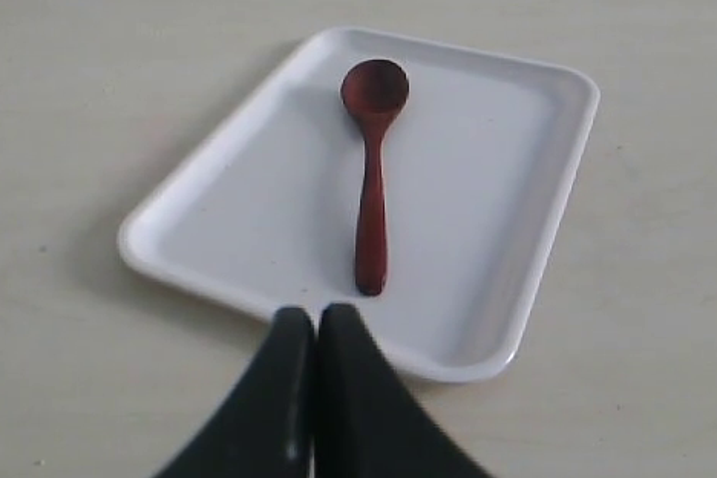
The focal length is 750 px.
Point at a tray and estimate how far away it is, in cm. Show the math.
Pixel: (279, 192)
Edge pixels: (213, 130), (554, 243)
Size in pixels = sqrt((554 - 213)^2 + (243 - 130)^2) = 359 px
True size: about 19.9 cm
Distance = focal length * true size / size in pixels = 750 * 19.9 / 359 = 41.6 cm
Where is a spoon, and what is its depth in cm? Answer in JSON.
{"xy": [369, 175], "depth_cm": 40.8}
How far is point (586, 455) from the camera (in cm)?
28.1
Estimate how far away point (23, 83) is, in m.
0.51
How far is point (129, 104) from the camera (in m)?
0.48
